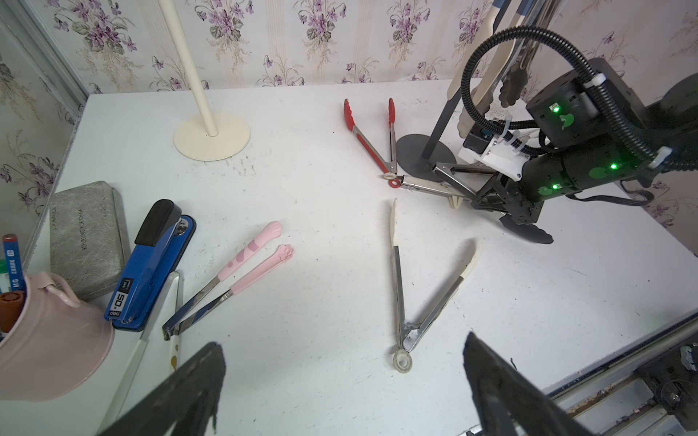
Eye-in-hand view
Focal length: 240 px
Would a small leftward step of the gripper, as seen by the wrist camera, shrink its side-to-side gap to the blue stapler?
A. no B. yes
-> B.
Would a leftward sideways sweep of the gripper, in the camera's view, be the direction that could clip the blue stapler?
A. no B. yes
-> B.
